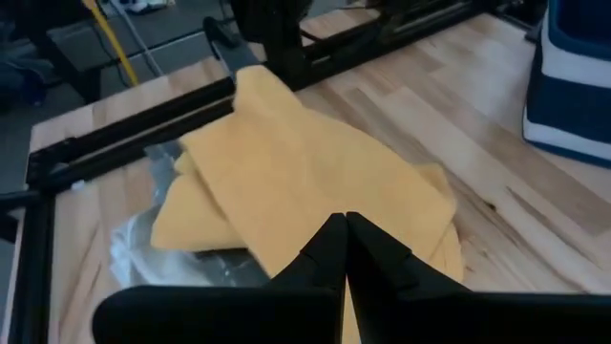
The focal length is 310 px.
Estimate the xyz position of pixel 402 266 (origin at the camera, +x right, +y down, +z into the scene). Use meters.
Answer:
(0.020, 0.020, 0.067)

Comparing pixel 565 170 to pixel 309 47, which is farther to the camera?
pixel 309 47

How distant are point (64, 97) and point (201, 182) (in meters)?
2.25

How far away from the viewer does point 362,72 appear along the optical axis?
0.48m

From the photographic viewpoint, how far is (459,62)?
0.47 meters

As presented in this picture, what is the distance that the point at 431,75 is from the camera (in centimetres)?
45.4

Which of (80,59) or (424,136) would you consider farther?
(80,59)

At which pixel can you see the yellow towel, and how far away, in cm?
(315, 172), 25.4 cm

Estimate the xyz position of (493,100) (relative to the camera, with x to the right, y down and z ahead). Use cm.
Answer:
(24.6, -9.9, 40.8)

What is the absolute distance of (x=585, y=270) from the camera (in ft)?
0.88

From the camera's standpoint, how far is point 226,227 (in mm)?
247

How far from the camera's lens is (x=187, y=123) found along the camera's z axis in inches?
17.62

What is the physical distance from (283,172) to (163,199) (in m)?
0.11

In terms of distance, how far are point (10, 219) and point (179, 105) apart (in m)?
0.25

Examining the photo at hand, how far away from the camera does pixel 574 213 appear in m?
0.30

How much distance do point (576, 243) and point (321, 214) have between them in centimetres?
24.5

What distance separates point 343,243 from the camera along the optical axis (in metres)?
0.08

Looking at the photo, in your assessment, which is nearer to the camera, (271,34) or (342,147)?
(342,147)
